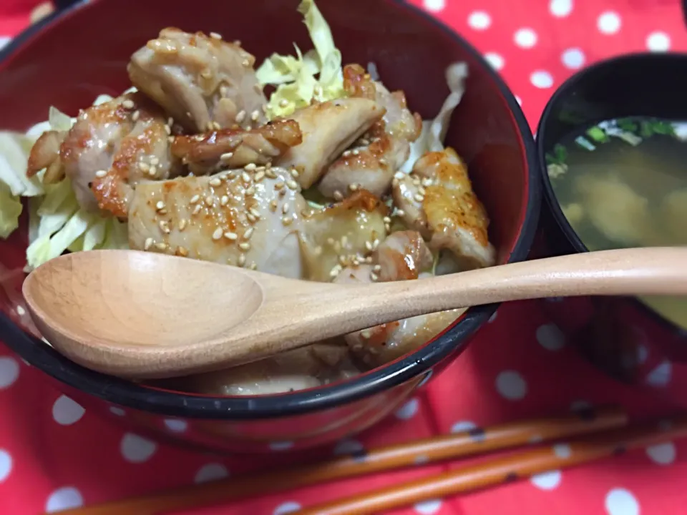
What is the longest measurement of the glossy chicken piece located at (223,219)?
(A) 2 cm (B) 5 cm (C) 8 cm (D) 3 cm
B
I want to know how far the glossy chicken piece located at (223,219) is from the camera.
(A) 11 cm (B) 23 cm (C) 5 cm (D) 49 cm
B
